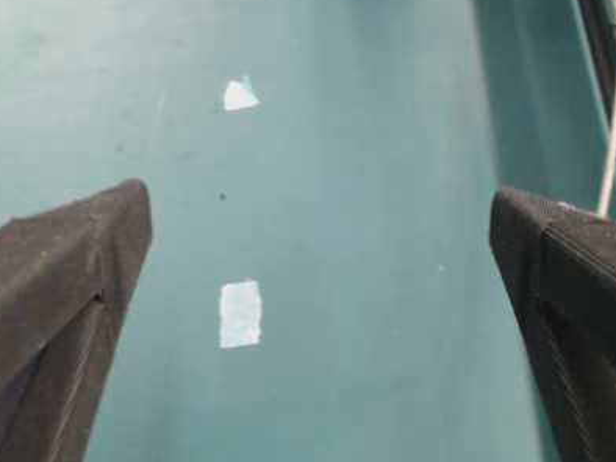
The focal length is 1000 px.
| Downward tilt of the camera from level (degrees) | 58 |
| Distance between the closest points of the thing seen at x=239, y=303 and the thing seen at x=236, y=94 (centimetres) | 5.8 |
